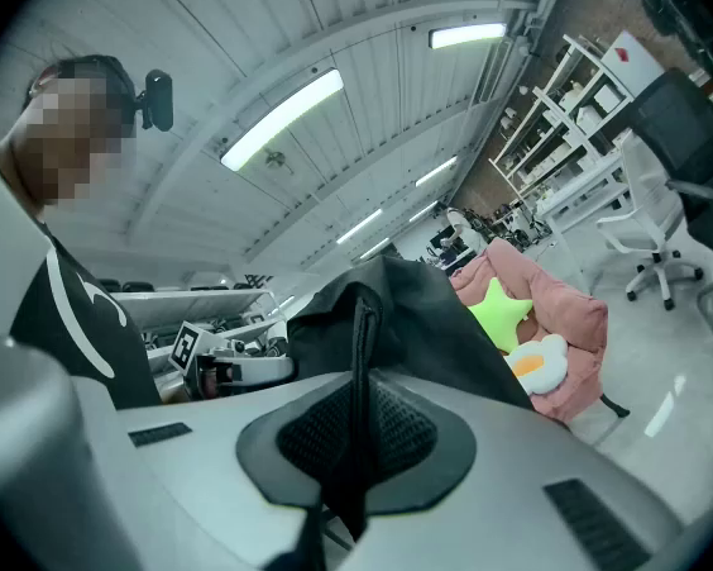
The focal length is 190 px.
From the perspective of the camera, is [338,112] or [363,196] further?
[363,196]

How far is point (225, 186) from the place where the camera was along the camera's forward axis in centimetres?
182.6

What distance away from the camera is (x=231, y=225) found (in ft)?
8.025

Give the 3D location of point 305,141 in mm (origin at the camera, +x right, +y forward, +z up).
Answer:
(-635, 1946, 1747)

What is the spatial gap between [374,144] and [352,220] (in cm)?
212.5

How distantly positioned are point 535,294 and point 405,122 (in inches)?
127.39

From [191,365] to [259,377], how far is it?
0.300 feet

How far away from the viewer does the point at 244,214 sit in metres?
2.424

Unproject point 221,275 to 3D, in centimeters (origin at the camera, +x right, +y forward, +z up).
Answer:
(-218.2, 274.2, 15.0)

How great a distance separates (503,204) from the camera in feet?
14.106

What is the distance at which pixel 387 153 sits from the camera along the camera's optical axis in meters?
2.767

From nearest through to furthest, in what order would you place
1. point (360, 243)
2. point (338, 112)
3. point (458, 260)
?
point (338, 112) → point (458, 260) → point (360, 243)

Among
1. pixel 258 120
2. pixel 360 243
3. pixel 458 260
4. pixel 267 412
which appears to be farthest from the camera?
pixel 360 243

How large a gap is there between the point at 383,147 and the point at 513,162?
116.36 inches

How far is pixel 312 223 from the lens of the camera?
3714mm

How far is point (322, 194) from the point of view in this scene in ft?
9.805

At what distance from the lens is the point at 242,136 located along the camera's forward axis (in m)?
1.174

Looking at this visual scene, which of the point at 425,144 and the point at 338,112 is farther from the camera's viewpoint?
the point at 425,144

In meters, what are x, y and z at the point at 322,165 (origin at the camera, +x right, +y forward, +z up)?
(-0.505, 2.515, 1.771)

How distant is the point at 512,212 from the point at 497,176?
1063 mm

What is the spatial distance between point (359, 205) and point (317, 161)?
1.959m

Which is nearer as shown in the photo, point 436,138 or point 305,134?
point 305,134

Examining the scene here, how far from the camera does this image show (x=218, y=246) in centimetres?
259.3
